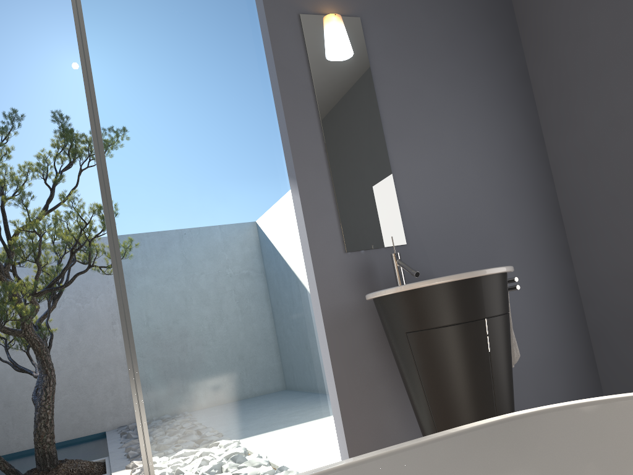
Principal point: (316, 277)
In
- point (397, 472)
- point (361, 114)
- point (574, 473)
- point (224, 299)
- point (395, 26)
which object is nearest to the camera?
point (397, 472)

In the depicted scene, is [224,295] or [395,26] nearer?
[224,295]

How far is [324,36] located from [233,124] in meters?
0.69

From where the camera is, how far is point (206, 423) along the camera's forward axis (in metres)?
2.47

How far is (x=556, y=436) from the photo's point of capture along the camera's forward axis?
1.03 metres

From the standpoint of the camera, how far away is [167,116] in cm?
262

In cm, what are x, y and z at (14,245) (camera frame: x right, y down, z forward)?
(-258, -27, 467)

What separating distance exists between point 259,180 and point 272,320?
0.70m

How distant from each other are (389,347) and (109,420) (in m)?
6.15

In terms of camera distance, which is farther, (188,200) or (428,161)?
(428,161)

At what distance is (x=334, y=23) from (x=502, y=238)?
1491mm

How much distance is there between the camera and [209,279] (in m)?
2.57

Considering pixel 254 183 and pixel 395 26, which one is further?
pixel 395 26

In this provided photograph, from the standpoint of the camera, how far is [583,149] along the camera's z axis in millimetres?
3113

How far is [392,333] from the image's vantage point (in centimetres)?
231

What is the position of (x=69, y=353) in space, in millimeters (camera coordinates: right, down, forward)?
(-3439, 1062, 7614)

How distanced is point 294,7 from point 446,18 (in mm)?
961

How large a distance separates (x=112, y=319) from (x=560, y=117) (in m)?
6.59

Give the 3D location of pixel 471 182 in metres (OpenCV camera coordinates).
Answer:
(0.88, -0.53, 3.09)

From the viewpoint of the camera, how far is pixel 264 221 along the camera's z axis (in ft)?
8.93

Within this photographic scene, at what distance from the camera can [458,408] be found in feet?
7.10

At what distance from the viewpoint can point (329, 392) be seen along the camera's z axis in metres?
2.68

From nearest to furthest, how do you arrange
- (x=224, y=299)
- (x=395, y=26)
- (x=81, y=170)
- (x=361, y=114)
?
(x=224, y=299), (x=361, y=114), (x=395, y=26), (x=81, y=170)
